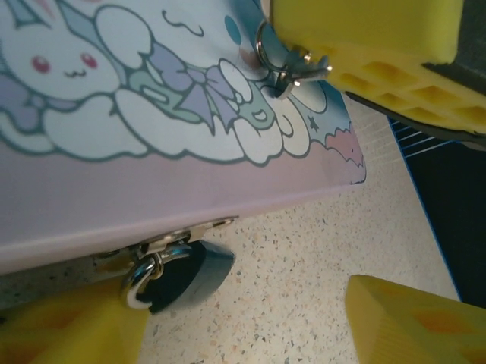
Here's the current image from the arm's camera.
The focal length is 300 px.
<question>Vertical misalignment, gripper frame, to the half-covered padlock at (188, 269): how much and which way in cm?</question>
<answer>Up: 0.5 centimetres</answer>
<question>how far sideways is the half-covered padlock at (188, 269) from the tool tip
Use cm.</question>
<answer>Left: 1.9 centimetres</answer>
